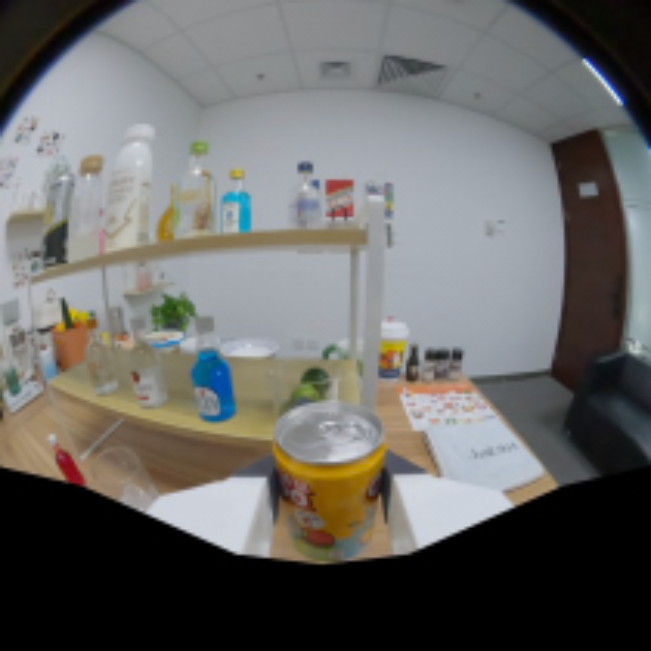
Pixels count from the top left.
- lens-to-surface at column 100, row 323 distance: 0.7 m.
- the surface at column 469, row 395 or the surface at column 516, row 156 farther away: The surface at column 516, row 156.
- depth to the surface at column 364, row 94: 1.6 m.
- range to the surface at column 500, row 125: 1.6 m.
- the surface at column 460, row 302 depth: 2.0 m.
